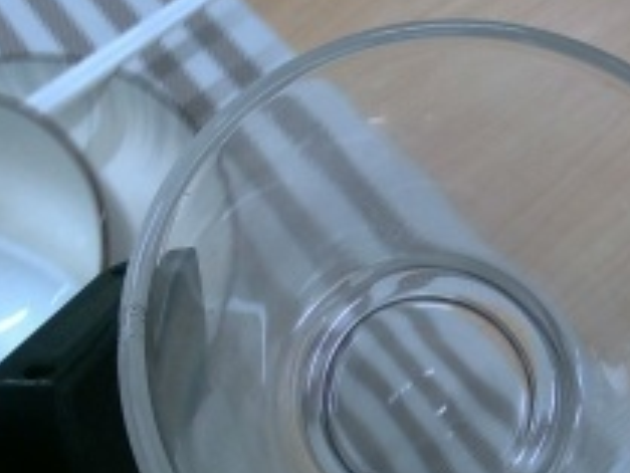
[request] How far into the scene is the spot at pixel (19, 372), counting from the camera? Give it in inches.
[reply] 2.8 in
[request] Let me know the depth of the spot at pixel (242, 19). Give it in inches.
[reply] 10.8 in
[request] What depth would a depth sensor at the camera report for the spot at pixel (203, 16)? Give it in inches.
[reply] 11.0 in
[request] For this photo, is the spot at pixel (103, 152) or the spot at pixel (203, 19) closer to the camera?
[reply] The spot at pixel (103, 152)
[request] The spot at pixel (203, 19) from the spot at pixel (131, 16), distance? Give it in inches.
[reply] 1.3 in
